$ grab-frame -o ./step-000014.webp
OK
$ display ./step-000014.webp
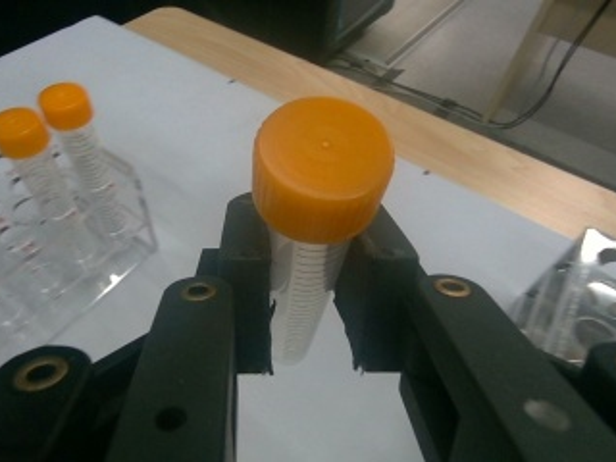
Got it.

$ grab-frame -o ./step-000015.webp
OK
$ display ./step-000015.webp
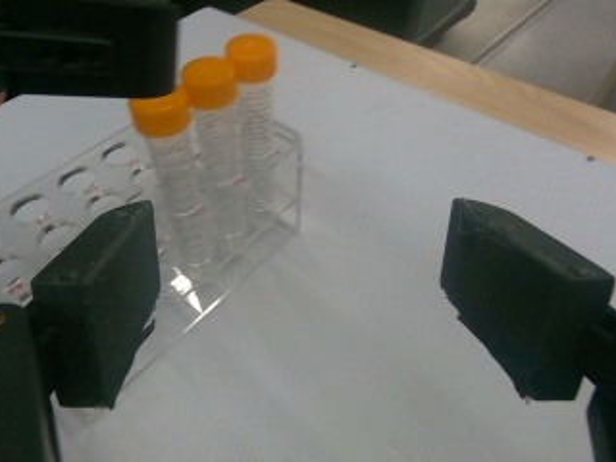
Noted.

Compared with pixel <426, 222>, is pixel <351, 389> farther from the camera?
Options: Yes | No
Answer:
No
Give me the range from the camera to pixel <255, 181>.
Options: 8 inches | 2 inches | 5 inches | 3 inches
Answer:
8 inches
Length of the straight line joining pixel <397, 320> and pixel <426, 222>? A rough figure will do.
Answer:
3 inches
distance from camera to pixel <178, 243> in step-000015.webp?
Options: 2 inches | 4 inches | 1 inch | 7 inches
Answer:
7 inches
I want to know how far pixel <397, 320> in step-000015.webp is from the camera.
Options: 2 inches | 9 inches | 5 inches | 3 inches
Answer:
9 inches
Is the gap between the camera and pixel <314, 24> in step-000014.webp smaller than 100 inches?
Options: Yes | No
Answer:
Yes
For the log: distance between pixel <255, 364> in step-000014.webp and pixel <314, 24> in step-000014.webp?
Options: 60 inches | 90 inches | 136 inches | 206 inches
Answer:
60 inches
